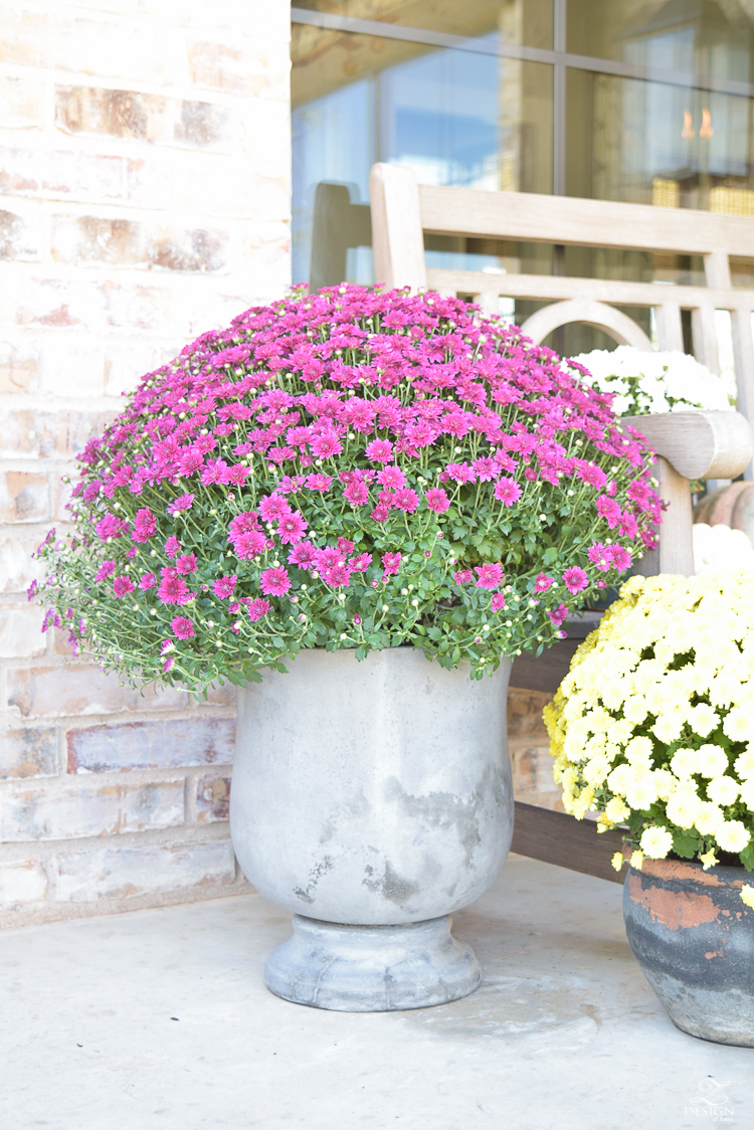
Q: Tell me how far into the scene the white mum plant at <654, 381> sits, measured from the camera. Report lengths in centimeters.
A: About 248 cm.
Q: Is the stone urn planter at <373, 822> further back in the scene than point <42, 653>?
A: No.
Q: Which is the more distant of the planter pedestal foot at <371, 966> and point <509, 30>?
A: That would be point <509, 30>.
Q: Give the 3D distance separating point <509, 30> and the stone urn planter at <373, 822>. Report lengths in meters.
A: About 1.67 m apart.
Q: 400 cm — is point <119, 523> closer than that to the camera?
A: Yes.
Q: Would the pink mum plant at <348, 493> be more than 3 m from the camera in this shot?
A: No.
